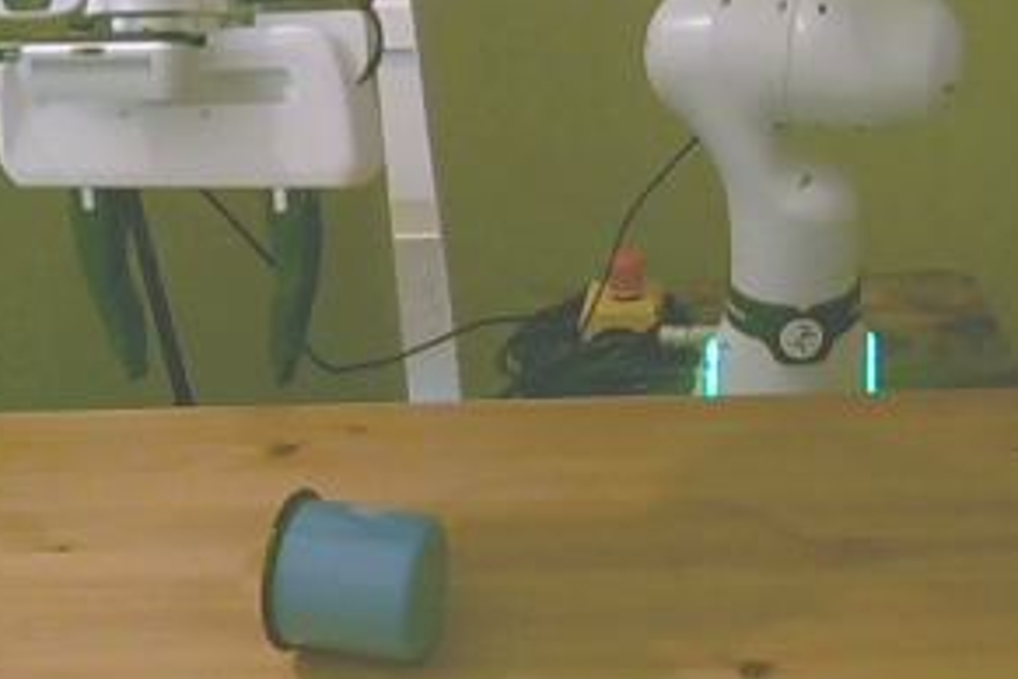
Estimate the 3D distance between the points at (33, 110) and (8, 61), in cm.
2.5
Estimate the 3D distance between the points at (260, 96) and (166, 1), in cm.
5.7
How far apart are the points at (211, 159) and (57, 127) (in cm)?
8.6
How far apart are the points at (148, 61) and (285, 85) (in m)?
0.071
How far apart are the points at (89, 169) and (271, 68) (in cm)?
11.5
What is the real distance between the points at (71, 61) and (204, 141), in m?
0.079
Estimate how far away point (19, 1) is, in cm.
65.0
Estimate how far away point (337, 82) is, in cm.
63.4
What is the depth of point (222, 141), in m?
0.657
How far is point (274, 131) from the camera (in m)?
0.648
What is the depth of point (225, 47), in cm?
64.2
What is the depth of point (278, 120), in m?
0.646
